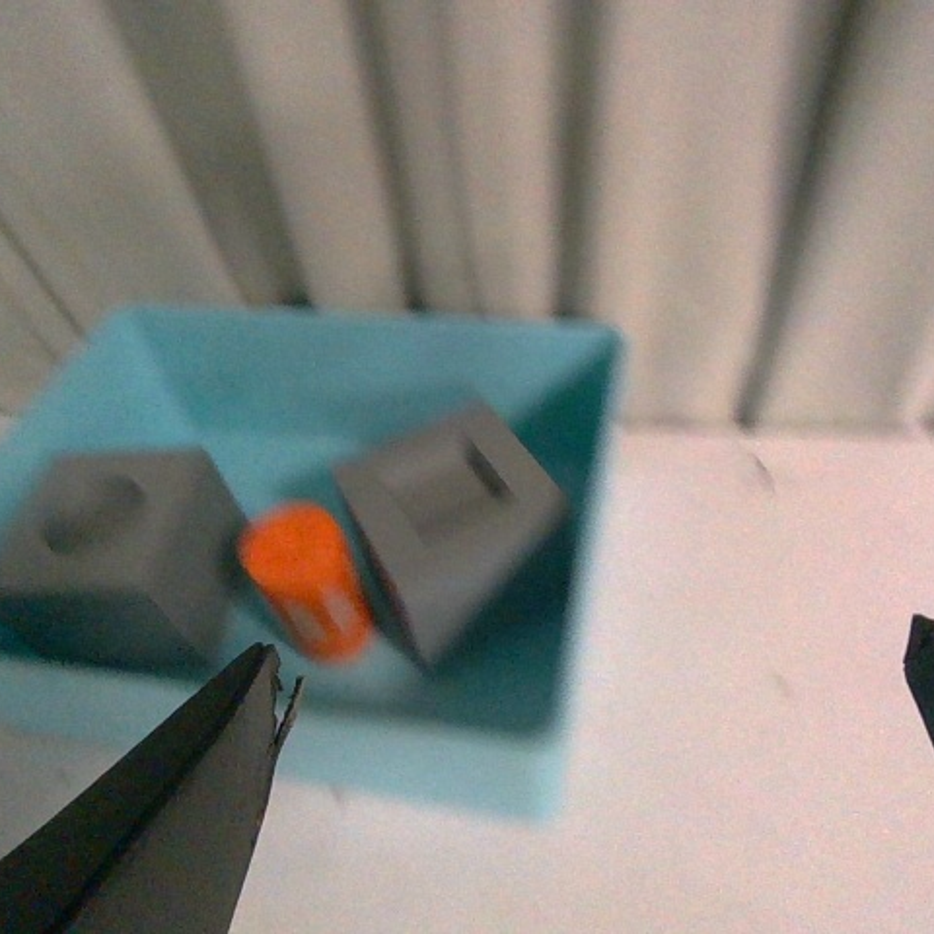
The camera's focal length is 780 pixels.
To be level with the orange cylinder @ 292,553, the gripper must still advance 20.6 cm.
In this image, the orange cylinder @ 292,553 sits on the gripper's left.
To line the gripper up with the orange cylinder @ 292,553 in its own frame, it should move 10.0 cm left and 13.3 cm down.
